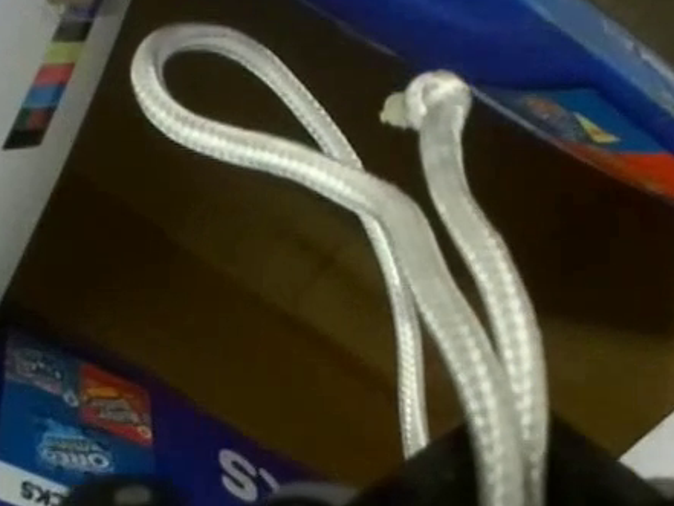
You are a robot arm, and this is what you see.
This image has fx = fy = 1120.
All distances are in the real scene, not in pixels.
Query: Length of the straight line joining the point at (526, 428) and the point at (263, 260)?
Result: 13.3 in
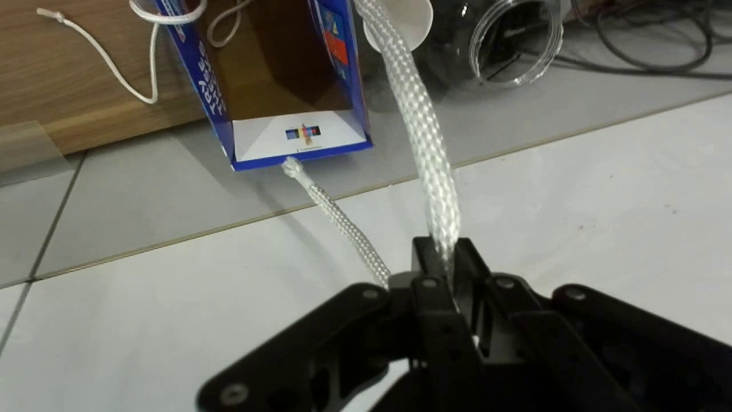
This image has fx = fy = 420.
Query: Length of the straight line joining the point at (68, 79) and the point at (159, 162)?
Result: 6.2 in
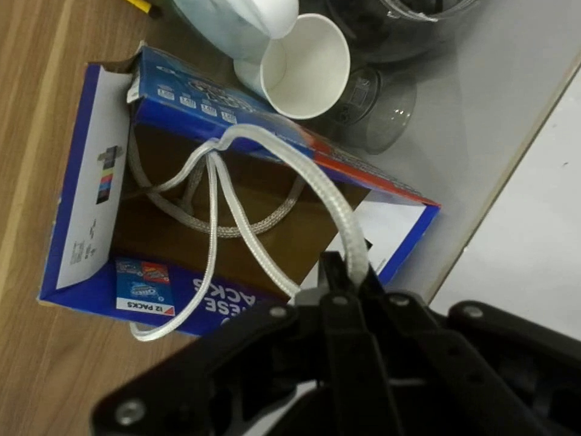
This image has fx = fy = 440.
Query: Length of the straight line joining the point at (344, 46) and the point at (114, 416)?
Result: 15.3 in
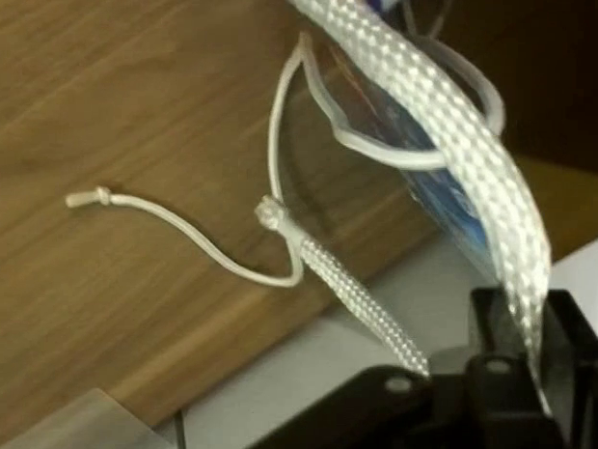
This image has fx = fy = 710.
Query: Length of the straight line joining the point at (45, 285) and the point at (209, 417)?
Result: 6.8 in
